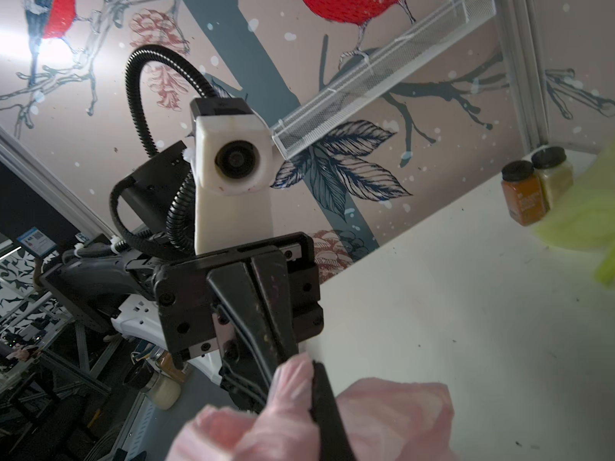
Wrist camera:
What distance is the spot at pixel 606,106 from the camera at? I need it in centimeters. 49 cm from the camera.
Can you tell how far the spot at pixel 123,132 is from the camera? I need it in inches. About 23 in from the camera.
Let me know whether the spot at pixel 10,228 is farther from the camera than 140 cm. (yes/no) no
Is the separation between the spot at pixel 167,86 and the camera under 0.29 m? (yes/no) no
